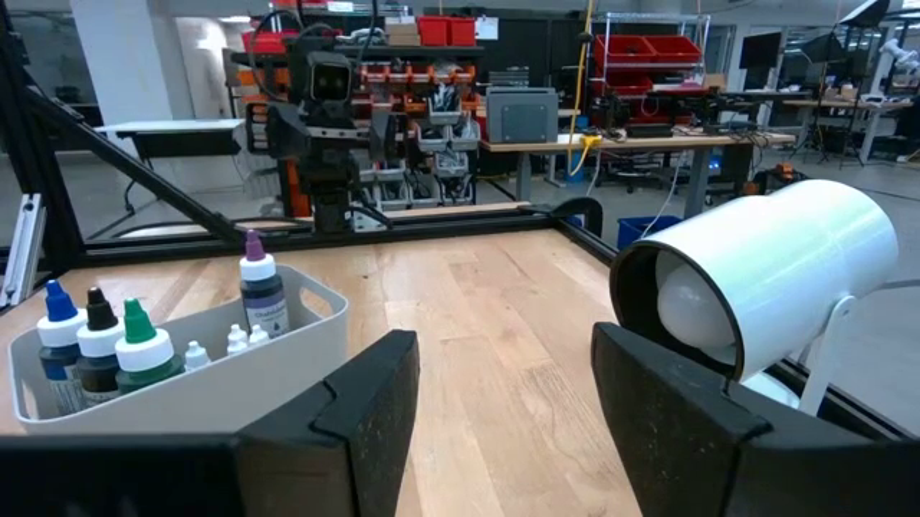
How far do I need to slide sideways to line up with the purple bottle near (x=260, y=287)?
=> Left: 16.8 cm
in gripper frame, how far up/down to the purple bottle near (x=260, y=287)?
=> Down: 9.2 cm
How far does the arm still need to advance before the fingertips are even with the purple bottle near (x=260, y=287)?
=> 23.4 cm
